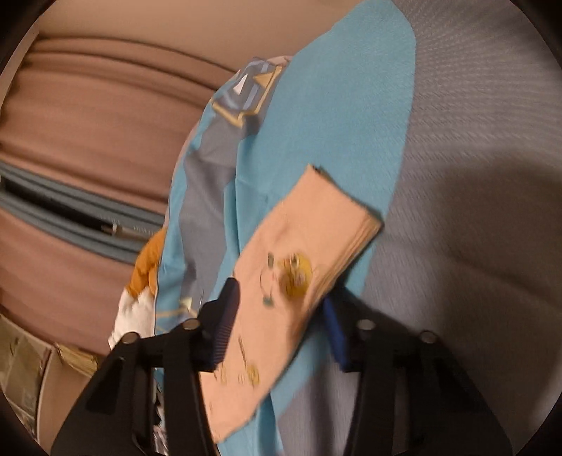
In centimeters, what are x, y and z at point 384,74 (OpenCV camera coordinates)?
(6.1, -9.2, 9.3)

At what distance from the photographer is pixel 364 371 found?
5.3 cm

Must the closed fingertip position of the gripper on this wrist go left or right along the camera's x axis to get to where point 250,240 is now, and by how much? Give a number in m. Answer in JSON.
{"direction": "left", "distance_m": 0.028}

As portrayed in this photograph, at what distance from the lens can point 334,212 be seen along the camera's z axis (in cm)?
11.0

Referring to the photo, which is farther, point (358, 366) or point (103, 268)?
point (103, 268)

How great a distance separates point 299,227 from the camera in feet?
0.431

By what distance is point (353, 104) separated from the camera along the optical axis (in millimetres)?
116

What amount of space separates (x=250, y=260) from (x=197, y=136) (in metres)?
0.296

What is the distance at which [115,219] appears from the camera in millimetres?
965

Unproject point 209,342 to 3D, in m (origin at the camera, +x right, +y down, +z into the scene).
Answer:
(-0.029, 0.045, 0.074)

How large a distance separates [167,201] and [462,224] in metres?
1.250

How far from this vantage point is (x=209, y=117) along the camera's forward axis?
34.4 cm

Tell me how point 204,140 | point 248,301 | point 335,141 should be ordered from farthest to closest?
1. point 204,140
2. point 248,301
3. point 335,141

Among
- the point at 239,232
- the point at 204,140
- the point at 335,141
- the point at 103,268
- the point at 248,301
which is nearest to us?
the point at 335,141

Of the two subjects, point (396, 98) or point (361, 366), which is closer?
point (361, 366)

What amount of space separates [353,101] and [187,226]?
0.346m

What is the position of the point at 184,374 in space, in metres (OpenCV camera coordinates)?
(-0.031, 0.047, 0.053)

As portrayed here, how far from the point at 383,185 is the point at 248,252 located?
0.395ft

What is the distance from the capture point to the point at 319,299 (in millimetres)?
106

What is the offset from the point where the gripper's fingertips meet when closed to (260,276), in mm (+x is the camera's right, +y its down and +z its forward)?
(-17, -1, 27)

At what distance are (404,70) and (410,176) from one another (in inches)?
2.60

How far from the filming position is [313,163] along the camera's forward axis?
0.146 metres

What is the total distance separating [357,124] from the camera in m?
0.112

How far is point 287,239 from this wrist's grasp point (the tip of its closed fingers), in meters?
0.032

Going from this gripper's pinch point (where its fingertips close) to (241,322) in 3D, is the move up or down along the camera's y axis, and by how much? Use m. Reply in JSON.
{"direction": "down", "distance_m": 0.041}

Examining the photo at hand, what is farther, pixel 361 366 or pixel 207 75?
pixel 207 75

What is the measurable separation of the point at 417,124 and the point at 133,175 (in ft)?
4.101
